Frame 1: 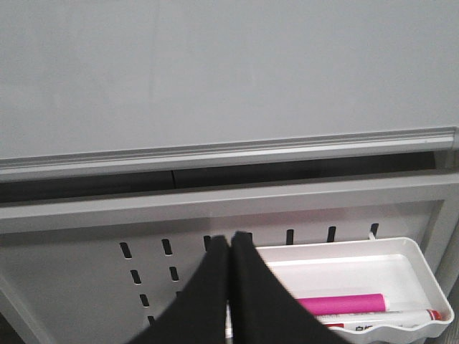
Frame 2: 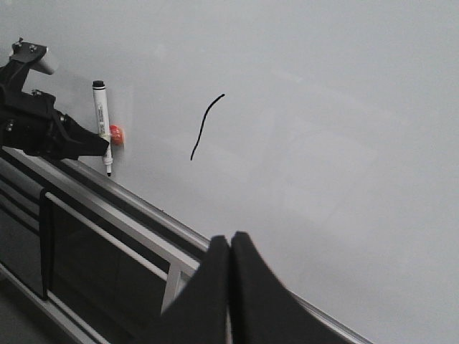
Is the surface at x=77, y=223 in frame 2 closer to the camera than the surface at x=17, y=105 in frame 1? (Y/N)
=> N.
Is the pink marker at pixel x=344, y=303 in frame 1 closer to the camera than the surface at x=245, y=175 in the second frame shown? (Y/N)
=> Y.
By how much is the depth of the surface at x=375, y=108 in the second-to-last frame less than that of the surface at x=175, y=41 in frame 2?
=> 13.5 cm.
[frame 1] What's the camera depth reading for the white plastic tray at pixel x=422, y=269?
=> ~32.4 cm.
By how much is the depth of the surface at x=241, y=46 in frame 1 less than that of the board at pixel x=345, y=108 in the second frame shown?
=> 9.2 cm.
